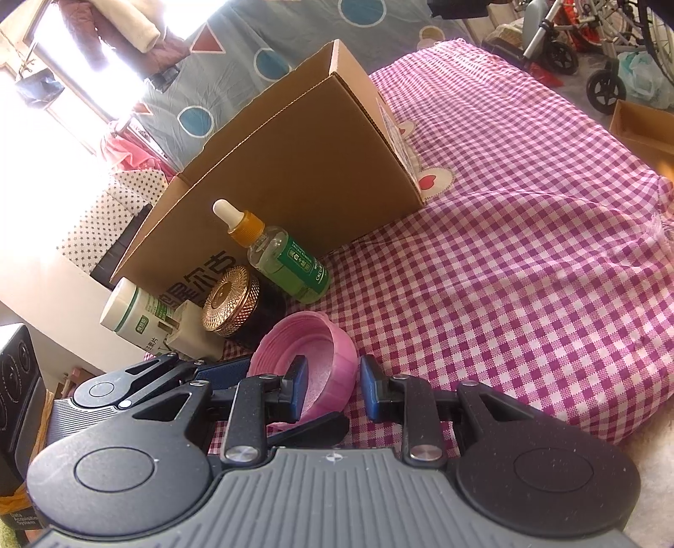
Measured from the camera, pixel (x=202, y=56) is 114.4 cm away.
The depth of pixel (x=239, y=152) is 18.4 cm.
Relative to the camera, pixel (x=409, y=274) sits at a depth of 19.9 cm.
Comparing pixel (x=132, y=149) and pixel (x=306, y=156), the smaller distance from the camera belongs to pixel (x=306, y=156).
